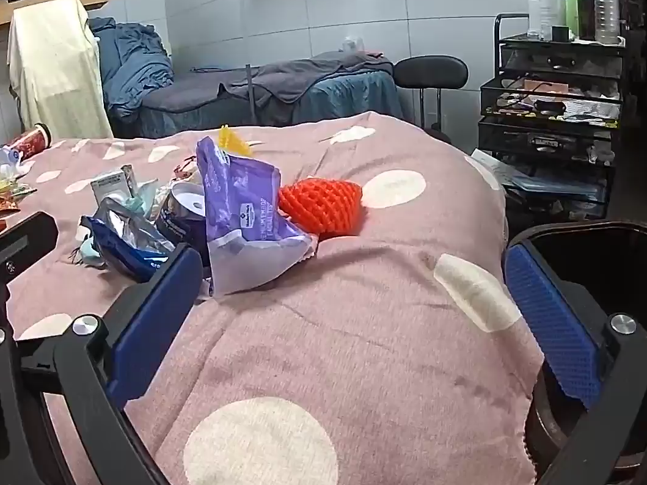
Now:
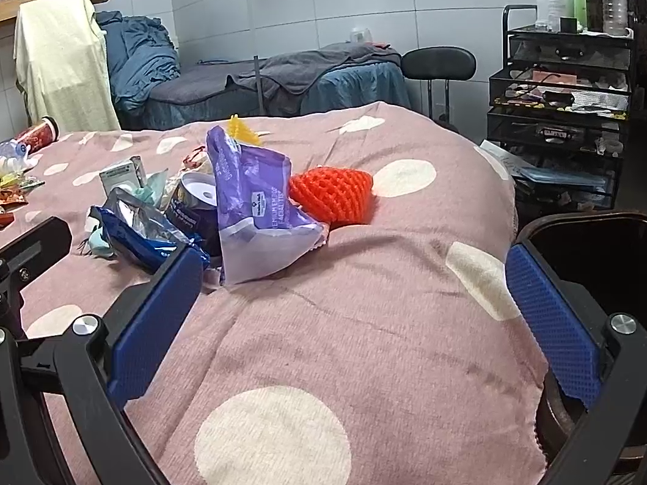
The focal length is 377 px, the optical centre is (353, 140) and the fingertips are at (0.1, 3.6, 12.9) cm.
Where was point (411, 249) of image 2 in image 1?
[400, 261]
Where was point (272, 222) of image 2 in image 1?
[260, 233]
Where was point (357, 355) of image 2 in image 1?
[344, 367]
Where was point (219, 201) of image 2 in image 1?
[208, 213]
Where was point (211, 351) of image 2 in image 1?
[200, 362]
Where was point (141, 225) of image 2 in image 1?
[131, 235]
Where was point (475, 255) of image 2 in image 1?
[463, 267]
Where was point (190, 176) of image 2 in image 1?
[180, 187]
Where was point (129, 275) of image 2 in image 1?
[120, 284]
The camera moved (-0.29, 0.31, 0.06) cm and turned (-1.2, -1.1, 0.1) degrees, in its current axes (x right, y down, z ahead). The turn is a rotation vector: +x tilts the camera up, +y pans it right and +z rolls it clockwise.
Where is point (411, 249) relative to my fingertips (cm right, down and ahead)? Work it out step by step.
In image 1: (400, 261)
Lens distortion: small
With the camera's turn undone = (400, 261) rotated by (1.2, 1.1, -0.1) degrees = (407, 253)
Disparity in x = 407 − 411 = -4 px, too small to triangulate
Estimated depth ≈ 24.5 cm
Right of the camera ≈ 3.9 cm
Down from the camera ≈ 7.4 cm
Offset = (right, down, depth) − fingertips = (3.9, 7.4, 24.5) − (0.1, 3.6, 12.9) = (3.8, 3.8, 11.6) cm
Between the fingers? no
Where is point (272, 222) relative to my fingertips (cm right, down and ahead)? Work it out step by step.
In image 1: (260, 233)
Lens distortion: small
With the camera's turn undone = (260, 233) rotated by (1.2, 1.1, -0.1) degrees = (268, 224)
Disparity in x = 268 − 272 = -4 px, too small to triangulate
Estimated depth ≈ 24.2 cm
Right of the camera ≈ -5.4 cm
Down from the camera ≈ 5.4 cm
Offset = (right, down, depth) − fingertips = (-5.4, 5.4, 24.2) − (0.1, 3.6, 12.9) = (-5.5, 1.8, 11.3) cm
Between the fingers? no
